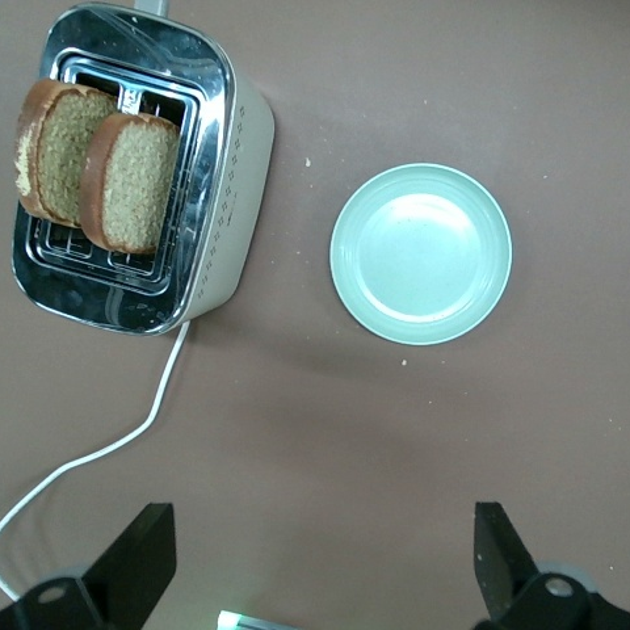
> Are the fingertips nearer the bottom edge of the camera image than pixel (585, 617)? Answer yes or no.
No.
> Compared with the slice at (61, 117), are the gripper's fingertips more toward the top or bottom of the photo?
The gripper's fingertips are nearer the bottom of the photo than the slice at (61, 117).
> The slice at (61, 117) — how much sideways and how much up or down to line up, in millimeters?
Just 203 mm to the left and 190 mm up.
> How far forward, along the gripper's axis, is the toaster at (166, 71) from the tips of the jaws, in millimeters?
That'd be 237 mm.
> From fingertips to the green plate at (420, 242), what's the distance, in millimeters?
I estimate 438 mm.
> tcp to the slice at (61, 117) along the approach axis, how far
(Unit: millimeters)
213 mm forward.
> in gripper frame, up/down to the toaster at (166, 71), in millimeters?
230 mm up.
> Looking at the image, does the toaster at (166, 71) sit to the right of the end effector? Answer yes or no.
No
